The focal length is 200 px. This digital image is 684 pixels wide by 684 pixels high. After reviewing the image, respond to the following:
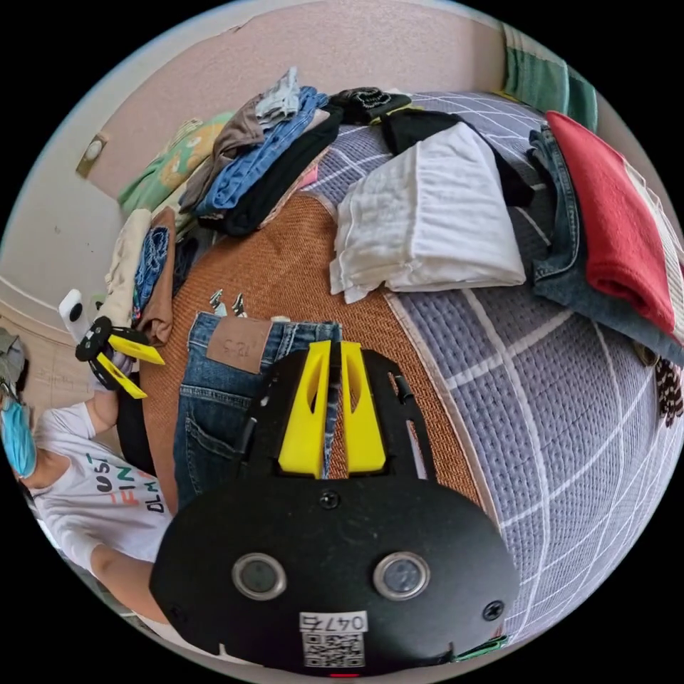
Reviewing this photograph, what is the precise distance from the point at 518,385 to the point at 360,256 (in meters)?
0.261

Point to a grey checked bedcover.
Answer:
(570, 427)

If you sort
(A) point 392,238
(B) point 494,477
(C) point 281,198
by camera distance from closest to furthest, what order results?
(B) point 494,477 → (A) point 392,238 → (C) point 281,198

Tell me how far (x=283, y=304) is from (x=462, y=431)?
316 mm

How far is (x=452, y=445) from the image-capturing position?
0.186m

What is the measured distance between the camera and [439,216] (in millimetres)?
192

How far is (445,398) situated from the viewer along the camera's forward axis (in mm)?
201

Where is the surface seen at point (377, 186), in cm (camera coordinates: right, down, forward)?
(5.5, -26.5, 25.6)

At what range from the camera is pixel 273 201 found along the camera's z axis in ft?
1.190

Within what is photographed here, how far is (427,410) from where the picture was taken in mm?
206

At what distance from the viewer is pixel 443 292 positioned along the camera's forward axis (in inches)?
8.85

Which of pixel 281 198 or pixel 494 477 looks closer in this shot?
pixel 494 477

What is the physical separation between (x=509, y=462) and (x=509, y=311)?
17.0 cm

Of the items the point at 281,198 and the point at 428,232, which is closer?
the point at 428,232

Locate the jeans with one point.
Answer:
(214,406)

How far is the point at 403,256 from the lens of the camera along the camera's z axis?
0.224m

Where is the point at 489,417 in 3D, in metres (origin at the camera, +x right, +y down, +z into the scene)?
(0.156, 0.070, 0.176)

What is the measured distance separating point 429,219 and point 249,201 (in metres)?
0.376

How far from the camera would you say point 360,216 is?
27.3 centimetres
